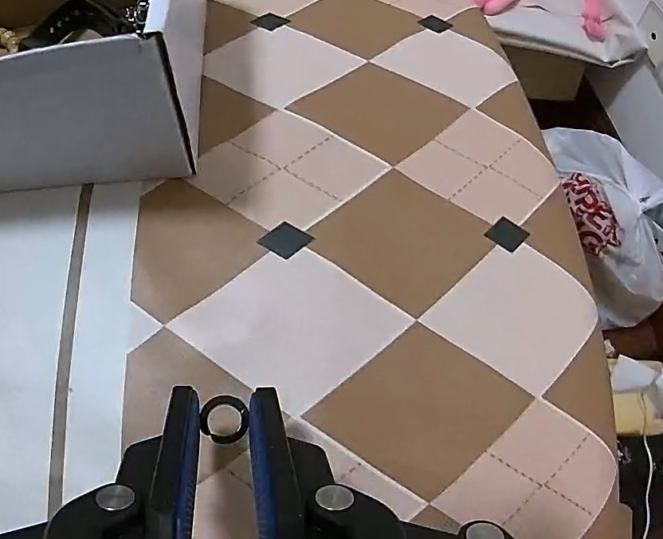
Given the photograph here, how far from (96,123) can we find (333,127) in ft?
0.305

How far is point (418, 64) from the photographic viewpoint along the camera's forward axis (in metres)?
0.213

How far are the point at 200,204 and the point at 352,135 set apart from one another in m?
0.066

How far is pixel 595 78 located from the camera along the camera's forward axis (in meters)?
0.733

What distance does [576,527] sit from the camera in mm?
139

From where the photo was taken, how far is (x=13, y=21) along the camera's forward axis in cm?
20.3

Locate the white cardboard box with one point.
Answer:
(4, 118)

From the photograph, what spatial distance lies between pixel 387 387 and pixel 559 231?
9.6 centimetres

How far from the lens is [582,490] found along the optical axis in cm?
14.4

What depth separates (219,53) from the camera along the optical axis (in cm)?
20.7

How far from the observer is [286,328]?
15.9 centimetres

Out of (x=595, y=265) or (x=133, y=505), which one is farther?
(x=595, y=265)

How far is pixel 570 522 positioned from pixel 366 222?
131 millimetres

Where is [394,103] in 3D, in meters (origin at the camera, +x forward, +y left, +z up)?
(0.201, -0.029, 0.070)

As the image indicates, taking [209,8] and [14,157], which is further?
[209,8]

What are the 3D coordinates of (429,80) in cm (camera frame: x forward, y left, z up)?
(20.9, -4.7, 8.4)

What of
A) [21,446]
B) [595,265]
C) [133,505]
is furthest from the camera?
[595,265]

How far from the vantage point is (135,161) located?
0.164 meters
